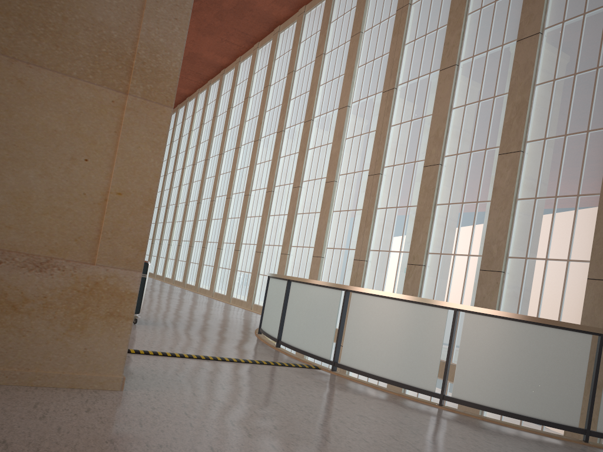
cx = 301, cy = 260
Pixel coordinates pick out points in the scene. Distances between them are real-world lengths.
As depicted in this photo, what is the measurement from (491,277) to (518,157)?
352 centimetres

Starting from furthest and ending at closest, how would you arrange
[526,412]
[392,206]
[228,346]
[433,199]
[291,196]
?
[291,196] → [392,206] → [433,199] → [228,346] → [526,412]

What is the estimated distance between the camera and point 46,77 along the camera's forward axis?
19.1 feet

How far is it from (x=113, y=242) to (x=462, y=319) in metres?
12.2

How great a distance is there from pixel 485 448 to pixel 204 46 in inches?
1468

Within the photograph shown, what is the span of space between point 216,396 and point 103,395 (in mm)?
1467

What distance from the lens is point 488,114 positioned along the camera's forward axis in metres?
16.4

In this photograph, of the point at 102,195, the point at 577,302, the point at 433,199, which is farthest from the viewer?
the point at 433,199

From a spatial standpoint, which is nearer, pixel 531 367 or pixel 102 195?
pixel 102 195

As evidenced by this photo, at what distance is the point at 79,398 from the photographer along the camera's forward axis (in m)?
5.71

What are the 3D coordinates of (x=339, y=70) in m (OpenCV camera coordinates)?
(1.84, -9.22, 25.29)

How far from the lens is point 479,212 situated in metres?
16.0

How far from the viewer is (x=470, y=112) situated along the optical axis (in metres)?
17.1

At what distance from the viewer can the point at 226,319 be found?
17644 millimetres

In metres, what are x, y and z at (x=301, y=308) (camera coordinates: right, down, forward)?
(-0.01, 1.10, 11.79)

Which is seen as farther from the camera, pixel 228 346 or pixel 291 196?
pixel 291 196

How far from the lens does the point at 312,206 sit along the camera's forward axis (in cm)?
2523

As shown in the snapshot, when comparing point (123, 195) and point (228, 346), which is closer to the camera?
point (123, 195)

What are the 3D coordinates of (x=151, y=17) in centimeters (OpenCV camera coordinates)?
(-182, -293, 629)

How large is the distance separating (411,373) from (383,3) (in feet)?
62.6

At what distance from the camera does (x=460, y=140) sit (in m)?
17.3

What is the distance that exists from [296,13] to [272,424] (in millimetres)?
29802

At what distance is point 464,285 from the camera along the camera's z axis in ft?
52.5
